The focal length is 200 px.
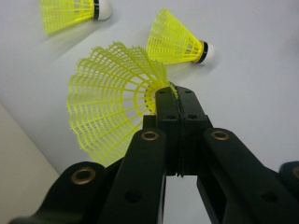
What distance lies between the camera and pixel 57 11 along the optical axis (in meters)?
0.22

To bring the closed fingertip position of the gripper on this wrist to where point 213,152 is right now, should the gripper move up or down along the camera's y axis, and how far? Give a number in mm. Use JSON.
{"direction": "down", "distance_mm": 19}

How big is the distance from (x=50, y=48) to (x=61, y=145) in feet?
0.39

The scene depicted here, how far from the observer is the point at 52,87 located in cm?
23.7

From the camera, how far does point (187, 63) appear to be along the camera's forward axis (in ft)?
0.83

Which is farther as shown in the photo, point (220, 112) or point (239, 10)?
point (239, 10)

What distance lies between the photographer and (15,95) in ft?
0.76

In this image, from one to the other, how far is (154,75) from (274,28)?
8.97 inches

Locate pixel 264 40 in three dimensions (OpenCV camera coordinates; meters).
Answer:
(0.158, -0.098, 0.269)

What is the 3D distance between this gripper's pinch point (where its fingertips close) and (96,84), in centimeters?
6.4

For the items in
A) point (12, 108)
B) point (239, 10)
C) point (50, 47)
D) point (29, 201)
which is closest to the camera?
point (29, 201)

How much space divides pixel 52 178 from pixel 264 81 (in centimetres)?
27.3

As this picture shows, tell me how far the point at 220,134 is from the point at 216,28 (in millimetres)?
233

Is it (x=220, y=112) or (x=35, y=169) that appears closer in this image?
(x=35, y=169)

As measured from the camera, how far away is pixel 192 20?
27.0 cm

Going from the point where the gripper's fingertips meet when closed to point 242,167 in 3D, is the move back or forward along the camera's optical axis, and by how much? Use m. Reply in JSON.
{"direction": "back", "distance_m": 0.047}

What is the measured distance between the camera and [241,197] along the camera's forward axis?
51 millimetres

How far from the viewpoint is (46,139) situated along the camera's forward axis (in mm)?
222

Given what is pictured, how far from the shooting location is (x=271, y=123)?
24.0 cm

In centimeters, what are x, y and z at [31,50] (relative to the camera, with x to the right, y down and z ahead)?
(-14.1, -7.3, 24.7)

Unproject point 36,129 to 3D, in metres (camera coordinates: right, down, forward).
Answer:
(-0.122, 0.019, 0.224)

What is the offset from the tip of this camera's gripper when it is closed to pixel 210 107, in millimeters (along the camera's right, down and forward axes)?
(64, 0, 134)

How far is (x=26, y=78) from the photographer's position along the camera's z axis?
0.782 ft

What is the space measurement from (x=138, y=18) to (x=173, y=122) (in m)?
0.22

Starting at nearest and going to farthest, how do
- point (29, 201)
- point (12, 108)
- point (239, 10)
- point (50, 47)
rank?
point (29, 201)
point (12, 108)
point (50, 47)
point (239, 10)

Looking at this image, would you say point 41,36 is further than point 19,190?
Yes

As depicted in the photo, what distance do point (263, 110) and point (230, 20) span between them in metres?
0.13
